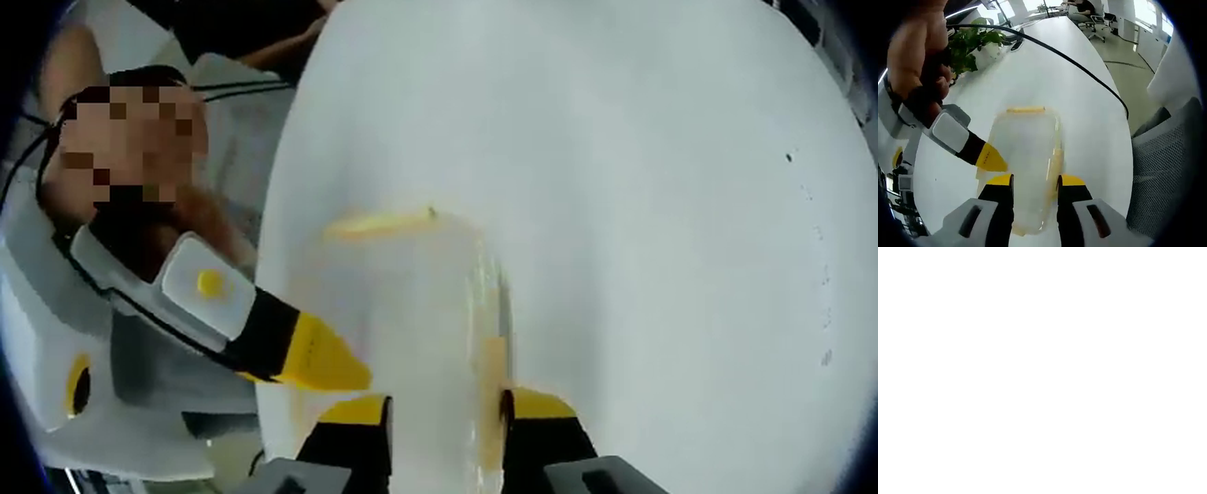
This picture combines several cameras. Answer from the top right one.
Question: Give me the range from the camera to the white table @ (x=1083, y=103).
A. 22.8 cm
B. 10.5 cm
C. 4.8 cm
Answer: A. 22.8 cm

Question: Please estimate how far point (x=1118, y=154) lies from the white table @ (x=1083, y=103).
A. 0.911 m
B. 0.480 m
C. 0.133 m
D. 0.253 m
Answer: C. 0.133 m

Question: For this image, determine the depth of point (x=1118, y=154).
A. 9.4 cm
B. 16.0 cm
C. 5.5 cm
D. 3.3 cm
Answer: B. 16.0 cm

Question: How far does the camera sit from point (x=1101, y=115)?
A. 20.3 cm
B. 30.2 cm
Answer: A. 20.3 cm

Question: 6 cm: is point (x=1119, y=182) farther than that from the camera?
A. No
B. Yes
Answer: B. Yes

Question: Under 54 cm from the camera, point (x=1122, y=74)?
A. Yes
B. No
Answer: B. No

